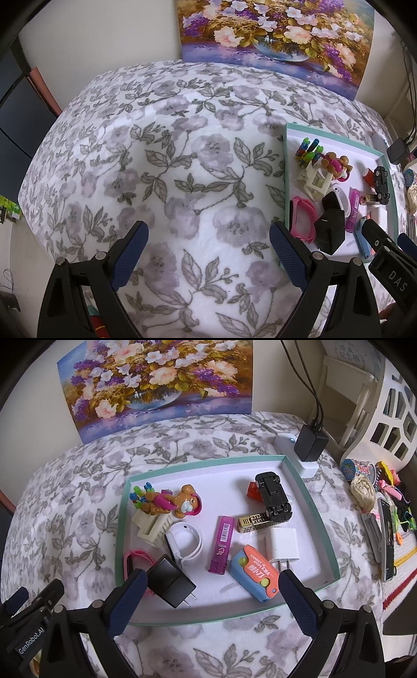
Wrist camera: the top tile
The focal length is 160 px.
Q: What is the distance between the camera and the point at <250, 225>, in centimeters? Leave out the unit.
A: 20.4
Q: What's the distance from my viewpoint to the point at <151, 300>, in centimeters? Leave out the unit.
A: 16.5
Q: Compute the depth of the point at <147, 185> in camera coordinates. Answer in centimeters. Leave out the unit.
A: 24.2
